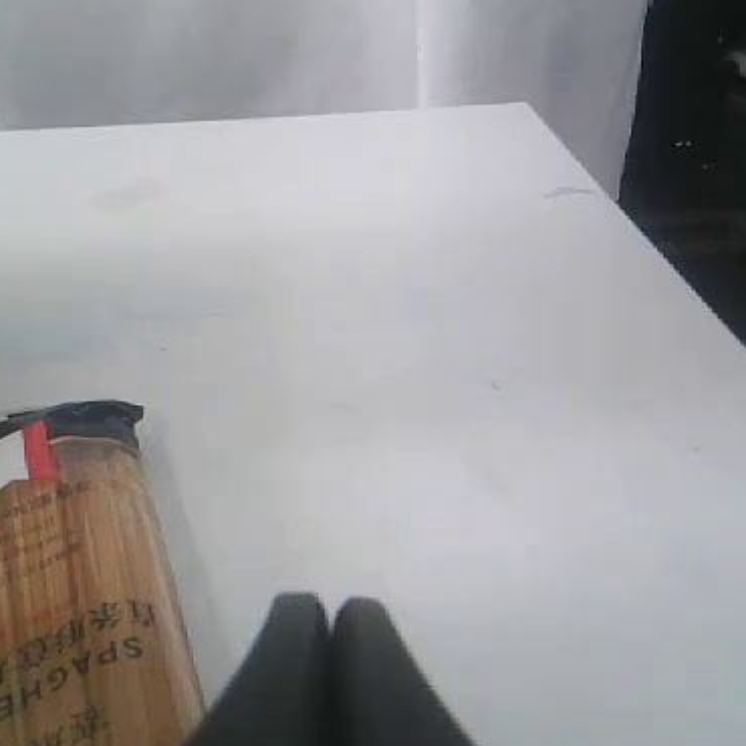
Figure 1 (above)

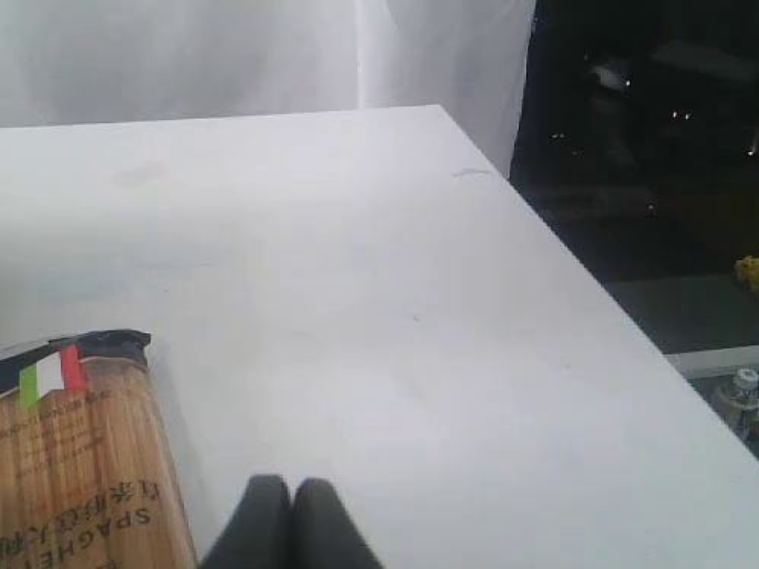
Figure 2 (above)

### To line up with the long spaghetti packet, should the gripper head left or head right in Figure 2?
left

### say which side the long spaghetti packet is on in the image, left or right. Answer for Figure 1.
left

